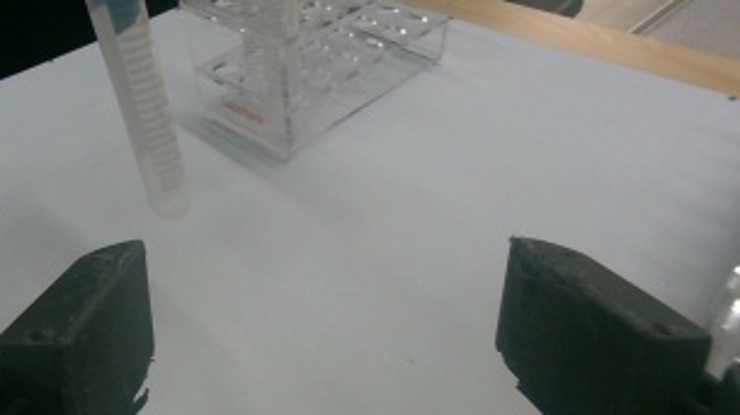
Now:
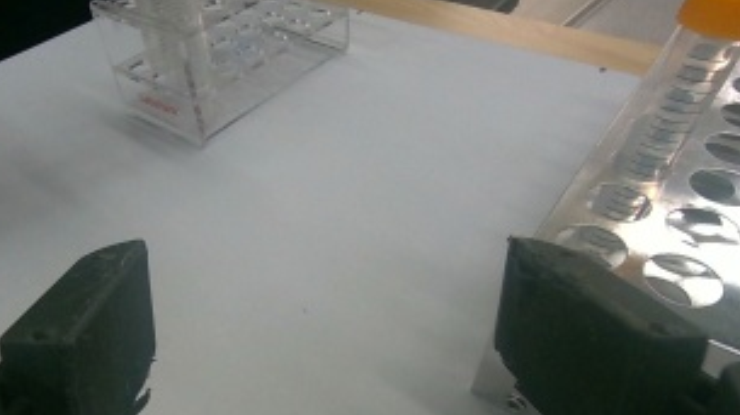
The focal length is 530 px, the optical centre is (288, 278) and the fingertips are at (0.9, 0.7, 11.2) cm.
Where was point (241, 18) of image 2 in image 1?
[340, 23]
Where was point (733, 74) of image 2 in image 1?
out of view
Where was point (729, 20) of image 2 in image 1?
out of view
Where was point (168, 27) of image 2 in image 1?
[266, 31]
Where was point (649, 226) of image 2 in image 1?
out of view
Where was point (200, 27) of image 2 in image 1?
[299, 32]
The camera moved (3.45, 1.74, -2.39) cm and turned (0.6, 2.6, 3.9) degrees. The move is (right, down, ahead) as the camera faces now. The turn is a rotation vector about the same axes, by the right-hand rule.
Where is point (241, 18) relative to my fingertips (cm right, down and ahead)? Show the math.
Same point in image 1: (340, 23)
Lens distortion: small
With the camera's turn undone = (340, 23) rotated by (-0.6, -2.6, -3.9) degrees = (299, 28)
Disparity in x = 299 - 241 = 58 px
Pixels from centre = 299 - 288 = 11 px
Depth = (focal length · move right - pixels from centre · move ahead) / disparity = (530 · 3.45 - 11 · (-2.39)) / 58 = (1828.5 - (-26.29)) / 58 = 1854.79 / 58 = 32.0 cm
Right of the camera ≈ -2.8 cm
Down from the camera ≈ -15.9 cm
From the fingertips = (right, down, depth) - fingertips = (-2.8, -15.9, 32.0) - (0.9, 0.7, 11.2) = (-3.7, -16.6, 20.8) cm
If I closed now, would that point be between the fingertips? no
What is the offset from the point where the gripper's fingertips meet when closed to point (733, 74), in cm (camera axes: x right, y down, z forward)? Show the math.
Same point in image 1: out of view, so can't triangulate
Depth ≈ 20.6 cm
Right of the camera ≈ 17.5 cm
Down from the camera ≈ -8.1 cm
From the fingertips = (right, down, depth) - fingertips = (17.5, -8.1, 20.6) - (0.9, 0.7, 11.2) = (16.6, -8.8, 9.4) cm
If I closed now, would that point be between the fingertips? no
